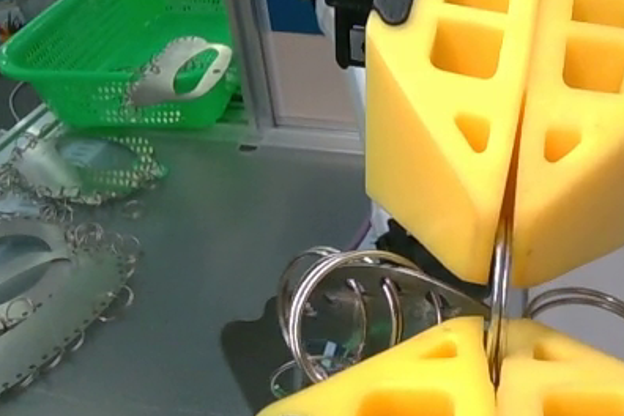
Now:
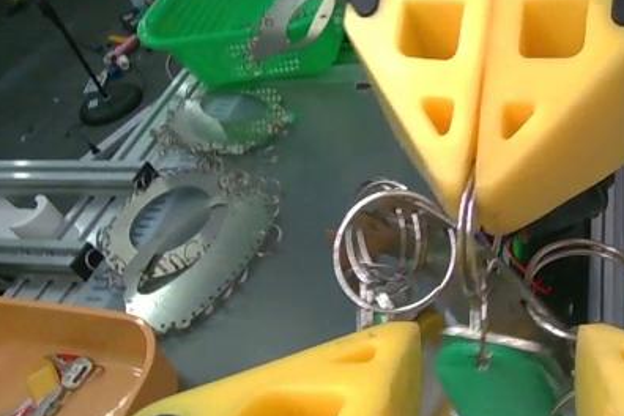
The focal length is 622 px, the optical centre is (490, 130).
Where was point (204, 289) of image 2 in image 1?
[25, 356]
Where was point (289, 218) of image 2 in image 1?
[143, 281]
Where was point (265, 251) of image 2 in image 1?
[109, 316]
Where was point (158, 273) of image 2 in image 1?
out of view
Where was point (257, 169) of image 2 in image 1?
[114, 223]
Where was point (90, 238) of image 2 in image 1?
out of view
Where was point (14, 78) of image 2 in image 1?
out of view
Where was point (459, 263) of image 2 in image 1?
moved
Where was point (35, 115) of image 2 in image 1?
out of view
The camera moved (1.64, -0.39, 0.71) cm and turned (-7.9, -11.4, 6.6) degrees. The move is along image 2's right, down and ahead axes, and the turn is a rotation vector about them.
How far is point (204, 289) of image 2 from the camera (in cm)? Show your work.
In image 1: (25, 356)
Lens distortion: too large to triangulate
Estimated depth ≈ 57.1 cm
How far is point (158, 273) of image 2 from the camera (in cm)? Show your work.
In image 1: out of view, so can't triangulate
Estimated depth ≈ 59.6 cm
